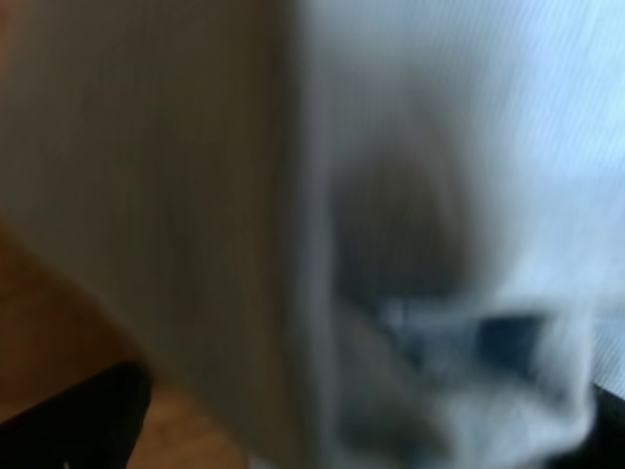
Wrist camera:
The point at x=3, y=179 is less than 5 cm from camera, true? No
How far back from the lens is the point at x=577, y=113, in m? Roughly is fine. Around 0.08 m.
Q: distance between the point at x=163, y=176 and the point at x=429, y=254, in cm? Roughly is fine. Roughly 6 cm.
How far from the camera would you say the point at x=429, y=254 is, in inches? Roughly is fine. About 3 in from the camera.
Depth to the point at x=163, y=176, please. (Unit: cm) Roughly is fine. Roughly 9 cm from the viewpoint.
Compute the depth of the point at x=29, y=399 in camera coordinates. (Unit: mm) Close to 102 mm.
